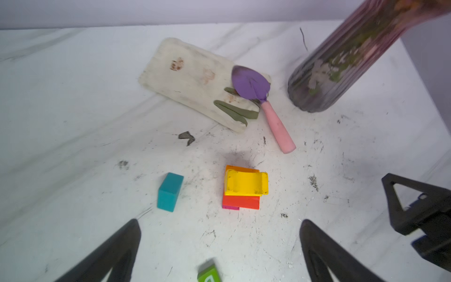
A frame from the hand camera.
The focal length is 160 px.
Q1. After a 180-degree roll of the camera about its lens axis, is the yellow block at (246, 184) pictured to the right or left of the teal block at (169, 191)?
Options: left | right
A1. left

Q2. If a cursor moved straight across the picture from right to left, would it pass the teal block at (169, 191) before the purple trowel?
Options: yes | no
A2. no

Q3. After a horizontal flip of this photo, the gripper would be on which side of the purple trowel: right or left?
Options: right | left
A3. right

